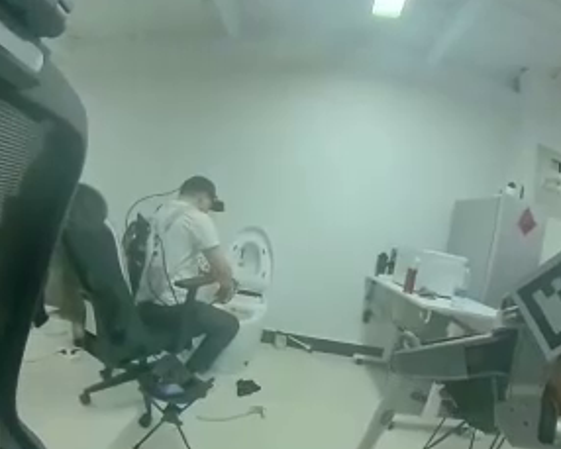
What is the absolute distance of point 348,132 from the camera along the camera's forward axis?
2565 mm

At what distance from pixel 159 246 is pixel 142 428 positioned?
0.888 m

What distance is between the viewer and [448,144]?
8.235ft

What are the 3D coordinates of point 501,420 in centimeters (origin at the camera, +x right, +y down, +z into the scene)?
(19.1, 14.8, 18.1)

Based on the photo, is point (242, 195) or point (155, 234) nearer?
point (155, 234)

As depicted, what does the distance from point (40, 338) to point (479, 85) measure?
4.362 meters

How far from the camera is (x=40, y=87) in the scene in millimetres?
200

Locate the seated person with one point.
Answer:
[185, 281]

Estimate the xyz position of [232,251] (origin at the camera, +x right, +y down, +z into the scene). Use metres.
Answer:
(-0.369, 0.203, 2.261)

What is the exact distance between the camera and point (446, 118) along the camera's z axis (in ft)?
8.306

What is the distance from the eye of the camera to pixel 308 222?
252.9cm

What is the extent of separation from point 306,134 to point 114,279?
2.009 meters

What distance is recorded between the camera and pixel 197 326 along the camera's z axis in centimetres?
140.0

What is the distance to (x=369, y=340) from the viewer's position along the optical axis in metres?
2.435

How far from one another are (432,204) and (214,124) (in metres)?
1.988

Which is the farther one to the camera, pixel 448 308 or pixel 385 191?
pixel 385 191

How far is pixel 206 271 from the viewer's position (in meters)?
1.474

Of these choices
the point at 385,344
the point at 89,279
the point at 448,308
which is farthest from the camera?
the point at 385,344
